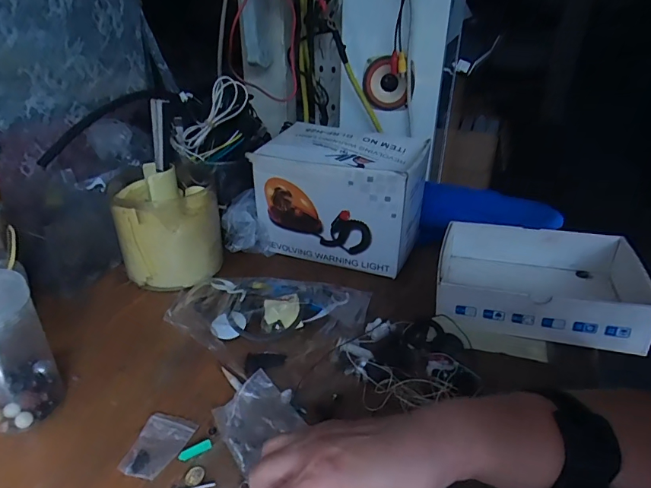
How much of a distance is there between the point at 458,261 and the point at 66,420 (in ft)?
1.56

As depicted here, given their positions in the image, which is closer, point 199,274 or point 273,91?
point 199,274

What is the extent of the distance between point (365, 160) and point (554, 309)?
28.0 cm

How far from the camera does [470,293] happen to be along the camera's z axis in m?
0.45

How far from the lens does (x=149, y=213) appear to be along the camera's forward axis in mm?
485

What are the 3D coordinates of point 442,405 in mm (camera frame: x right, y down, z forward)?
(78, 107, 286)

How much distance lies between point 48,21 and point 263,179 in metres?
0.36

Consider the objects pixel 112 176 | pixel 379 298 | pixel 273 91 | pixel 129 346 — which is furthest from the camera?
pixel 273 91

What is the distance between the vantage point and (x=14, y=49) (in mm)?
536

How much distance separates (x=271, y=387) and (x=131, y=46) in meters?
0.62

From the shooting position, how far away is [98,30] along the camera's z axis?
0.64 metres

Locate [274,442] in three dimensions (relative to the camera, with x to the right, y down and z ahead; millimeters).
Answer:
(-33, 132, 285)

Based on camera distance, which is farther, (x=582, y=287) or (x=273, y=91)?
(x=273, y=91)

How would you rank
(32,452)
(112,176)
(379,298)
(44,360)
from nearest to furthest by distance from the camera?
(32,452) < (44,360) < (379,298) < (112,176)

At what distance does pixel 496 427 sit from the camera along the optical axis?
0.887 ft

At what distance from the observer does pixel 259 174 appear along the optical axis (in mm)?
553

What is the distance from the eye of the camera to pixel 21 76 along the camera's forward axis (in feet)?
1.80

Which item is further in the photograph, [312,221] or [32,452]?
[312,221]

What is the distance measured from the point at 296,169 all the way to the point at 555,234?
0.33 metres

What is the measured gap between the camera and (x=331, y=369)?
407mm

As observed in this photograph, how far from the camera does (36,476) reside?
12.75 inches

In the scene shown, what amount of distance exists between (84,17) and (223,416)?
596 millimetres

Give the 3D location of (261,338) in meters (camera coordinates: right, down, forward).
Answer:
(-0.068, 0.100, 0.454)
